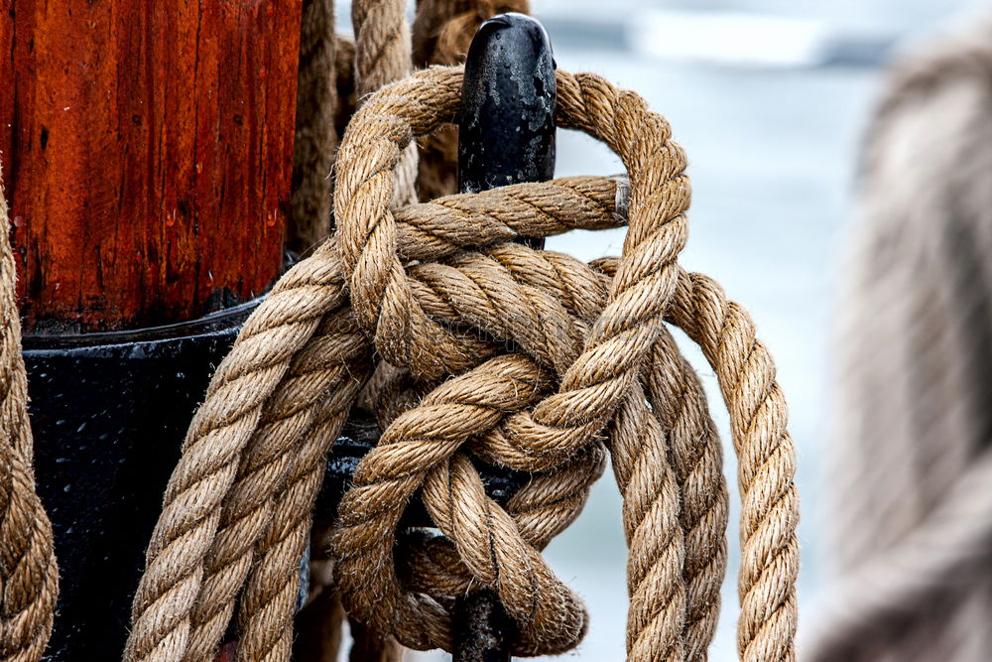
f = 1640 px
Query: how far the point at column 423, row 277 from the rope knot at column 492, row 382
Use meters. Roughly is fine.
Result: 0.06 metres.
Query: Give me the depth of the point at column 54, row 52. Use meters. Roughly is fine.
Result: 0.77 metres.
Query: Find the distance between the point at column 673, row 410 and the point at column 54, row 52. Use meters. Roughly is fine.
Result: 0.34 metres.
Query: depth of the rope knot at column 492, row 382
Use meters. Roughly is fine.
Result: 0.79 metres.
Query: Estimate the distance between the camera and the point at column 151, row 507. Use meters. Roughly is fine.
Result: 0.81 metres.
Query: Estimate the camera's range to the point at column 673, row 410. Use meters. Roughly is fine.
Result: 0.81 metres.
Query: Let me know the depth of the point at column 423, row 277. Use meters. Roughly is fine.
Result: 0.81 metres.
